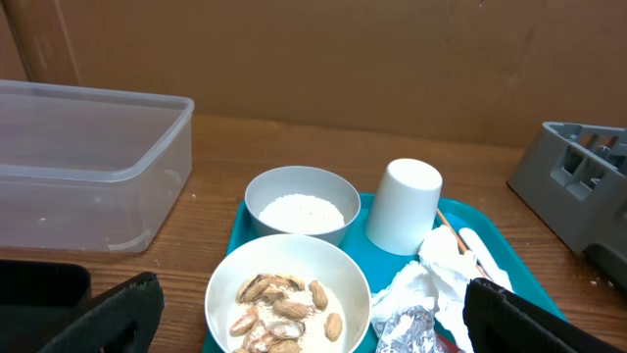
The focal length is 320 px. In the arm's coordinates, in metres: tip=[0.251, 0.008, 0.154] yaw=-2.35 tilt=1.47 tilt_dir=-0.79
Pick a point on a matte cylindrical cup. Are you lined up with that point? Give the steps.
Matte cylindrical cup: at (404, 209)
Where the gripper would land if lowered vertically: below the picture
Gap right in the picture ≈ 0.102 m
Gap up in the picture ≈ 0.188 m
Picture right, in the arm's axes = (cos(yaw), sin(yaw)) = (cos(-2.35), sin(-2.35)) = (-0.703, -0.711)
Picture up, in the arm's axes = (-sin(yaw), cos(yaw)) = (0.711, -0.703)
Move = gap right * picture right + gap up * picture up = 0.102 * (-0.703, -0.711) + 0.188 * (0.711, -0.703) = (0.062, -0.205) m
New position = tip + move = (0.251, 0.008) + (0.062, -0.205) = (0.313, -0.197) m
Length of the move = sqrt(0.062^2 + (-0.205)^2) = 0.214 m
Lined up (within 0.02 m)? 0.214 >= 0.02, so no
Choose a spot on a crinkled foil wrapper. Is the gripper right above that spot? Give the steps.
Crinkled foil wrapper: at (406, 332)
Where the gripper would land if lowered vertically: below the picture
Gap right in the picture ≈ 0.085 m
Gap up in the picture ≈ 0.075 m
Picture right, in the arm's axes = (cos(yaw), sin(yaw)) = (cos(-2.35), sin(-2.35)) = (-0.703, -0.711)
Picture up, in the arm's axes = (-sin(yaw), cos(yaw)) = (0.711, -0.703)
Move = gap right * picture right + gap up * picture up = 0.085 * (-0.703, -0.711) + 0.075 * (0.711, -0.703) = (-0.006, -0.113) m
New position = tip + move = (0.251, 0.008) + (-0.006, -0.113) = (0.245, -0.105) m
Length of the move = sqrt((-0.006)^2 + (-0.113)^2) = 0.113 m
Lined up (within 0.02 m)? 0.113 >= 0.02, so no
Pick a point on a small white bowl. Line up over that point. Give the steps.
Small white bowl: at (292, 254)
Where the gripper would land if lowered vertically: below the picture
Gap right in the picture ≈ -0.003 m
Gap up in the picture ≈ 0.141 m
Picture right, in the arm's axes = (cos(yaw), sin(yaw)) = (cos(-2.35), sin(-2.35)) = (-0.703, -0.711)
Picture up, in the arm's axes = (-sin(yaw), cos(yaw)) = (0.711, -0.703)
Move = gap right * picture right + gap up * picture up = -0.003 * (-0.703, -0.711) + 0.141 * (0.711, -0.703) = (0.102, -0.097) m
New position = tip + move = (0.251, 0.008) + (0.102, -0.097) = (0.353, -0.089) m
Length of the move = sqrt(0.102^2 + (-0.097)^2) = 0.141 m
Lined up before the move (within 0.02 m)? 0.141 >= 0.02, so no
